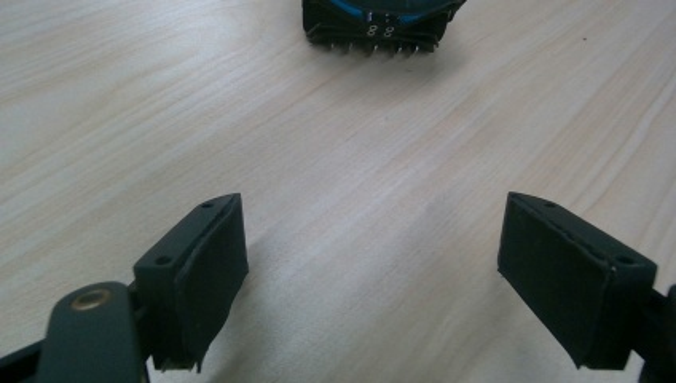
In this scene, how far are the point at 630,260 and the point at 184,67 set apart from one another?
161 mm

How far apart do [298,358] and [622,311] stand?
0.256 ft

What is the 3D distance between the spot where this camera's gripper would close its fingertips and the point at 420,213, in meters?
0.02

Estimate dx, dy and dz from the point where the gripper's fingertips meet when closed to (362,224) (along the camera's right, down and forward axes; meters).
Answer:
(-0.001, 0.004, 0.008)

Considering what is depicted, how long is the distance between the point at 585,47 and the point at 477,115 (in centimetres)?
8.8

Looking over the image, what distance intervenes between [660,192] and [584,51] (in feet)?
0.27

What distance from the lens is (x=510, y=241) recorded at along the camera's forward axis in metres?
0.09

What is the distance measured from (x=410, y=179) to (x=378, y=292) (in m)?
0.04

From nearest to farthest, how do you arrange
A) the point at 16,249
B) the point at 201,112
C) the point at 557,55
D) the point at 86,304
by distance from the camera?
1. the point at 86,304
2. the point at 16,249
3. the point at 201,112
4. the point at 557,55

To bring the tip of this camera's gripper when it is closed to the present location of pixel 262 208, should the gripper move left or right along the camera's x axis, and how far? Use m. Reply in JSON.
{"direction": "left", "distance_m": 0.036}

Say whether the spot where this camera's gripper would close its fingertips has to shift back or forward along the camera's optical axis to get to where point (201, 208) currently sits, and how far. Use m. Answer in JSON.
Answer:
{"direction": "back", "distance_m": 0.030}

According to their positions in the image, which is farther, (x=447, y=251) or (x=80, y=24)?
(x=80, y=24)

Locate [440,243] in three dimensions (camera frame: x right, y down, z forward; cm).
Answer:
(3.6, 1.8, 12.1)

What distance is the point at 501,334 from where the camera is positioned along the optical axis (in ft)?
0.35

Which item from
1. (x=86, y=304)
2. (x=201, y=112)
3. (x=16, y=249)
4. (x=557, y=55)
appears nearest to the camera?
(x=86, y=304)

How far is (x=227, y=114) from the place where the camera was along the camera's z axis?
0.14 m

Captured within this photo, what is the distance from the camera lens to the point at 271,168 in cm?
12.9

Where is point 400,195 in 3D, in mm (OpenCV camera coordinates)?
(23, 1, 129)

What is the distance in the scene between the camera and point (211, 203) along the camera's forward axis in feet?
0.28

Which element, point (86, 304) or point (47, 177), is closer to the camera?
point (86, 304)

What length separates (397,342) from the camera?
4.11 inches

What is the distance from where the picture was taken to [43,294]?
0.10 m

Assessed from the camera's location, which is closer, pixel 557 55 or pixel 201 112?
pixel 201 112

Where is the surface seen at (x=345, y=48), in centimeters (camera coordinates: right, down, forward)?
(0.3, -6.8, 16.3)

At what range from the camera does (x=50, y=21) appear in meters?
0.15

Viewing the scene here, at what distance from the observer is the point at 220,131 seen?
135mm

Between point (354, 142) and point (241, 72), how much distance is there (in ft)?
0.20
